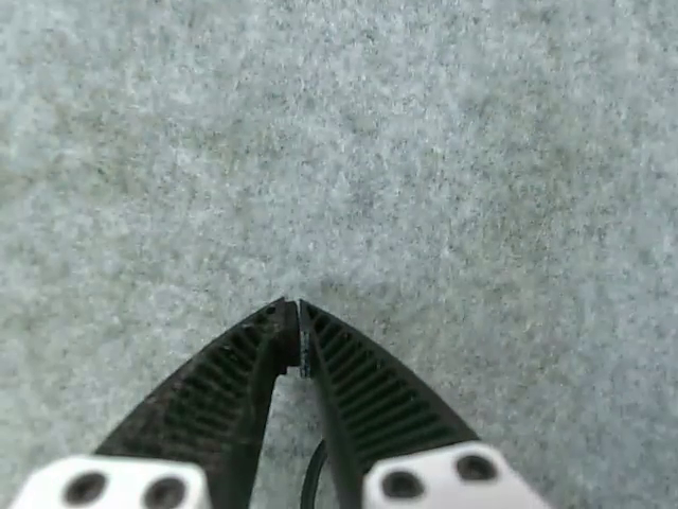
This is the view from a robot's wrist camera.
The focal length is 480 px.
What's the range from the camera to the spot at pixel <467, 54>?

0.145 m.

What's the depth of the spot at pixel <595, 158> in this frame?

0.147 m.

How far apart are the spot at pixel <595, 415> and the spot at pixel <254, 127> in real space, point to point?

0.129 m.

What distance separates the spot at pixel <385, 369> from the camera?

0.103 m.

